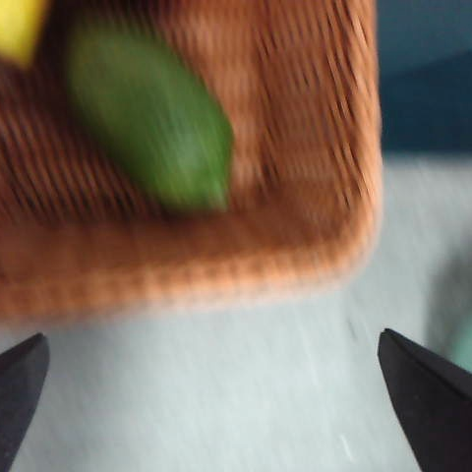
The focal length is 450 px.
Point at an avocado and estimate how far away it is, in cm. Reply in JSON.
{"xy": [151, 112], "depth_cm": 17.5}
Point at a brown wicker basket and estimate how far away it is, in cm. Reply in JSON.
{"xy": [287, 237], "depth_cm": 20.9}
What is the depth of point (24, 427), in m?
0.11
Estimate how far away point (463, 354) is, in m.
0.29
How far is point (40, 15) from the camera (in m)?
0.18
